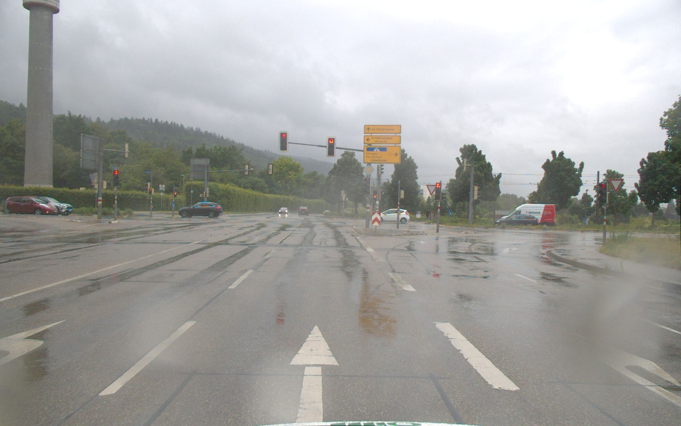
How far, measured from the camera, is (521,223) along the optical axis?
50.6 metres

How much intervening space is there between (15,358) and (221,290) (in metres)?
4.52

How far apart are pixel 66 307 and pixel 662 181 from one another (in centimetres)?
7027

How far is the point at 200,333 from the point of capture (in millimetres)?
6877

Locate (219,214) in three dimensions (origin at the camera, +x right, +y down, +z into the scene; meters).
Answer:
(-13.55, 0.57, 61.35)

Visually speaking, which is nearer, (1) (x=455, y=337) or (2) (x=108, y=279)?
(1) (x=455, y=337)

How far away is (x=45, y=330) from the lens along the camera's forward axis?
6948 mm

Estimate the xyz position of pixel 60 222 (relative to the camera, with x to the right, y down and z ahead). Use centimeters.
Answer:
(-1872, 81, 3760)

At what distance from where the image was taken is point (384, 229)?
3615 cm

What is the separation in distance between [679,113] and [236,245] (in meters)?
26.4

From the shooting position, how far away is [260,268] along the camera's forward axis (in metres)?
13.9

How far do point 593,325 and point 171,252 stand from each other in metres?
12.5

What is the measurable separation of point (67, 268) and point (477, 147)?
212 feet

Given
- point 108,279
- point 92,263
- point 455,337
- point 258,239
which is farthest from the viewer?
point 258,239

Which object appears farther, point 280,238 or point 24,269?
point 280,238

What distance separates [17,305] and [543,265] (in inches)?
586

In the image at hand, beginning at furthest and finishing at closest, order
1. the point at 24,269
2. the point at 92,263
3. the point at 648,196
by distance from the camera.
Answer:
the point at 648,196, the point at 92,263, the point at 24,269

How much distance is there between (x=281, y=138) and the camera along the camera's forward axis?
131ft

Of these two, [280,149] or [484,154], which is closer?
[280,149]

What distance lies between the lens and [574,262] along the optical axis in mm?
19900

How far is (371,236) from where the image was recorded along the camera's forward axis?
30029 millimetres

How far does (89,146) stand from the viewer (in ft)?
142

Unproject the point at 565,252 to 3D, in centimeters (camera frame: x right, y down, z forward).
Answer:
(889, 165, 2322)
